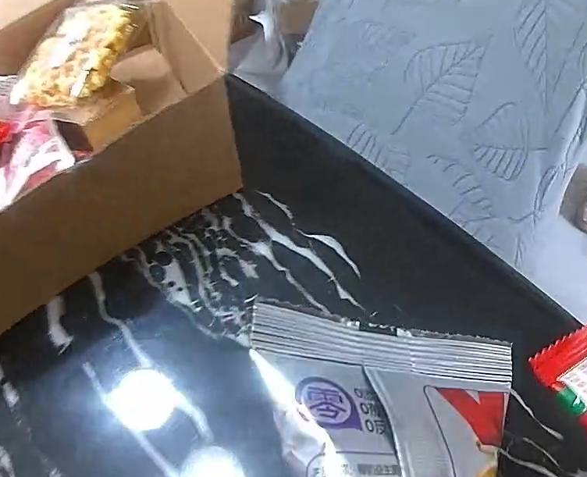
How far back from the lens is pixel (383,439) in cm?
Around 8.1cm
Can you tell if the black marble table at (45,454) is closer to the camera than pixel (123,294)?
Yes
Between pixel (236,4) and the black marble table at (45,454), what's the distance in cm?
Around 164.9cm
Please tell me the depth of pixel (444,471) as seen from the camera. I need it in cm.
Around 8.0cm
